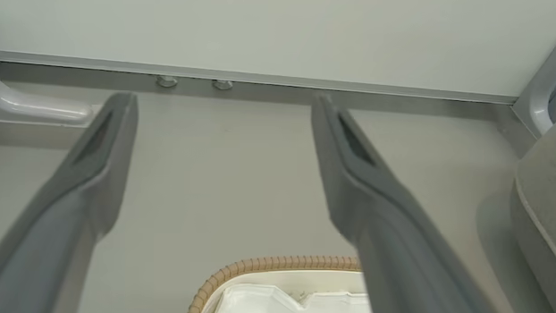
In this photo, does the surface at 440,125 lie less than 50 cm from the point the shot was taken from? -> Nope.
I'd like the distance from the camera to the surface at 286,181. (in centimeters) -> 70 cm.
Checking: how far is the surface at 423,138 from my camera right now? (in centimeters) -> 86 cm.
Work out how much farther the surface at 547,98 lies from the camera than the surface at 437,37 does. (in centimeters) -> 12 cm.
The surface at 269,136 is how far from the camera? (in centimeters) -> 76 cm.
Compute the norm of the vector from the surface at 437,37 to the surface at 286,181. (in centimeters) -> 35 cm.
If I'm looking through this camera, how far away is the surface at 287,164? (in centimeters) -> 73 cm.
